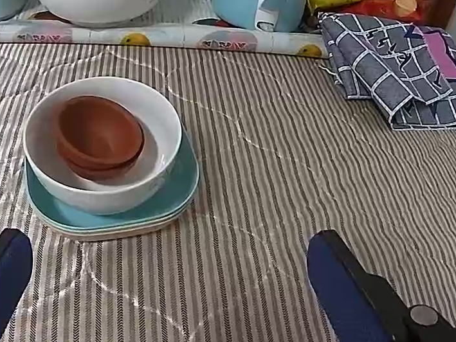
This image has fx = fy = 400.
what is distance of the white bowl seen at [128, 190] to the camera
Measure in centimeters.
~26 cm.
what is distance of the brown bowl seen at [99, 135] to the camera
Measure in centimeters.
~33 cm.
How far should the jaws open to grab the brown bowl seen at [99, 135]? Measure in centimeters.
~7 cm.
